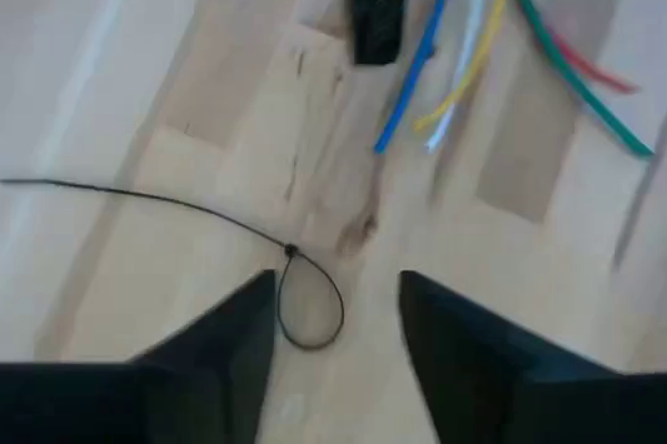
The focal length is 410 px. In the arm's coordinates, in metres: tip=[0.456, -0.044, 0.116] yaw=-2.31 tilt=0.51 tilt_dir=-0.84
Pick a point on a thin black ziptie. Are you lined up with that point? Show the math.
Thin black ziptie: at (307, 300)
Where the gripper would land: (306, 291)
Offset right in the picture ≈ 0.000 m
Offset up in the picture ≈ -0.005 m
Picture right, in the arm's axes = (cos(yaw), sin(yaw)) = (cos(-2.31), sin(-2.31)) = (-0.674, -0.739)
Picture up, in the arm's axes = (-sin(yaw), cos(yaw)) = (0.739, -0.674)
Move = offset right × picture right + offset up × picture up = 0.000 × (-0.674, -0.739) + (-0.005) × (0.739, -0.674) = (-0.004, 0.003) m
New position = tip + move = (0.456, -0.044) + (-0.004, 0.003) = (0.452, -0.041) m
Length of the move = √((-0.004)² + 0.003²) = 0.005 m
Lined up (within 0.02 m)? 0.005 < 0.02, so yes
